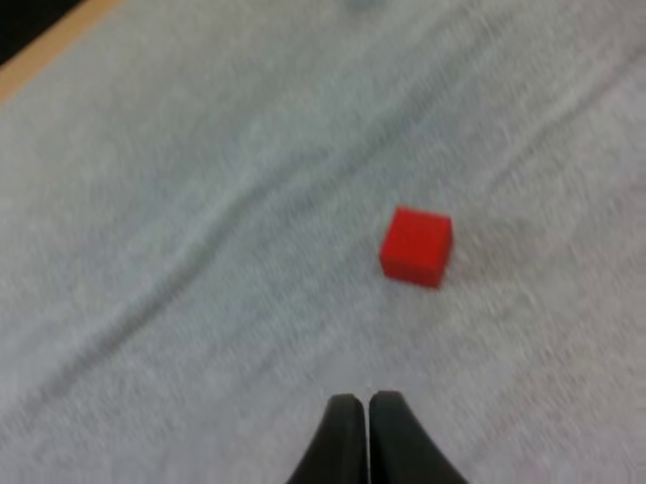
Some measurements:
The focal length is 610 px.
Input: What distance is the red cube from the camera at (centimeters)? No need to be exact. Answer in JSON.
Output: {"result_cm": 40}
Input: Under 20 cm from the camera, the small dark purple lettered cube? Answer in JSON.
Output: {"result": null}
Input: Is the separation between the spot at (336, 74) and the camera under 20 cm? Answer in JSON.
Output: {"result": false}
